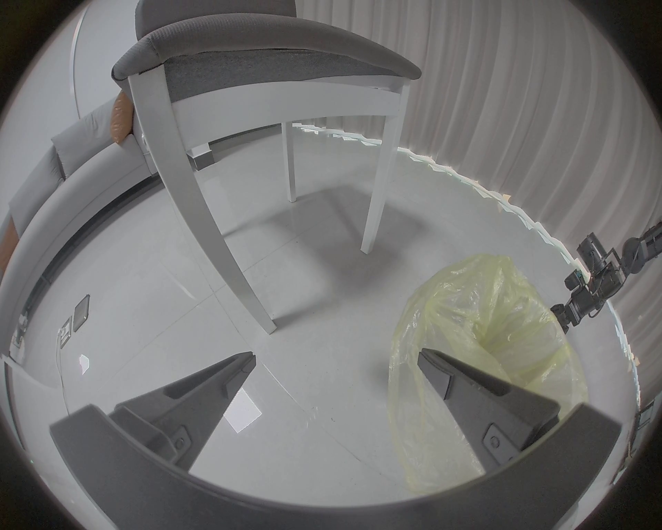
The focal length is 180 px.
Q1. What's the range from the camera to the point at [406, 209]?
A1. Approx. 0.678 m.

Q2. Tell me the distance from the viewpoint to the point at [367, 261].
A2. Approx. 0.495 m.

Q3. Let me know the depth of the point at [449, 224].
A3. Approx. 0.639 m.

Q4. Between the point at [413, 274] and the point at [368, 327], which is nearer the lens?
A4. The point at [368, 327].

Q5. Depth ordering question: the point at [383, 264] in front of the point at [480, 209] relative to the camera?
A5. Yes.

